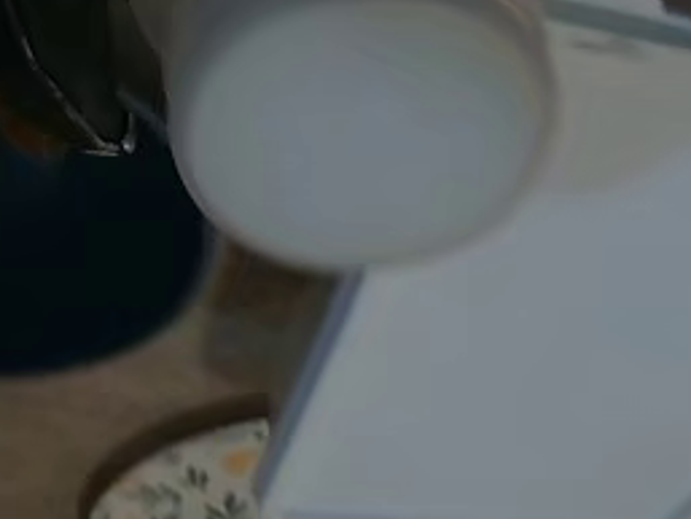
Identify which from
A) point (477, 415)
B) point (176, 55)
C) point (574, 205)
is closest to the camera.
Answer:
point (176, 55)

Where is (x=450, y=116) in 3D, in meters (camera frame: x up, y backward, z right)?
(0.012, -0.090, 0.009)

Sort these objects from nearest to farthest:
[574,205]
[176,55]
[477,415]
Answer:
[176,55]
[574,205]
[477,415]

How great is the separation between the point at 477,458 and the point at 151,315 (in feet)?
0.393

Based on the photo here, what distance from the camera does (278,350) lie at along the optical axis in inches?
13.26

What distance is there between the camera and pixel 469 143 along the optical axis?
0.303 feet

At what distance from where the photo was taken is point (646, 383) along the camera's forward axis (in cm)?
27.4

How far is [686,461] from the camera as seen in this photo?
1.004 feet

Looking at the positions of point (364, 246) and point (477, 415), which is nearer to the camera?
point (364, 246)

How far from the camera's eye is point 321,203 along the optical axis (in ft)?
0.314

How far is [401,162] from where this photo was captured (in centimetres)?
9.3

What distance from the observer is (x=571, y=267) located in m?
0.236

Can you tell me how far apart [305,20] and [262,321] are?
24.8 cm

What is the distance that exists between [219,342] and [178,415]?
4.4cm

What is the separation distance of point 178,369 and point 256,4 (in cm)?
26.9

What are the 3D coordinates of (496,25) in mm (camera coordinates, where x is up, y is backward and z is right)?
(19, -88, 12)

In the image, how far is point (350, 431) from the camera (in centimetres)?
27.8

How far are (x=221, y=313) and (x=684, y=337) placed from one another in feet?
0.438

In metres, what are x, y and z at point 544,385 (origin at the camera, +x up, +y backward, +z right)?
(-0.032, -0.271, 0.050)

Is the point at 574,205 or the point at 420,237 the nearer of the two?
the point at 420,237

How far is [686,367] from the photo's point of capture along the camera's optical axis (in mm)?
270

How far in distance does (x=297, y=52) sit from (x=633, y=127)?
0.135 meters

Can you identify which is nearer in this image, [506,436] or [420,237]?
[420,237]
